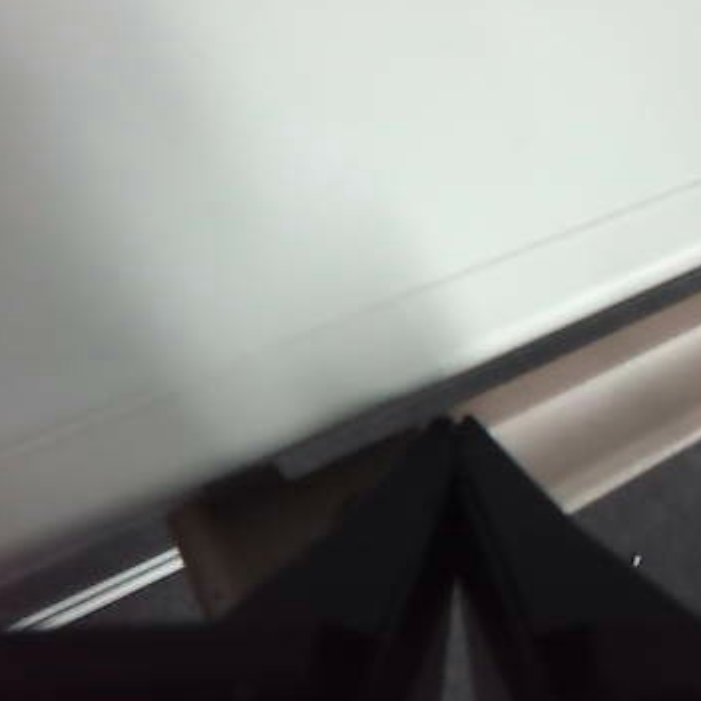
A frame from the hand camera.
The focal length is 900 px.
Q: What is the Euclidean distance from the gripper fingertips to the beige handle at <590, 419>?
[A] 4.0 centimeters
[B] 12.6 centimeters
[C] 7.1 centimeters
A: [A]
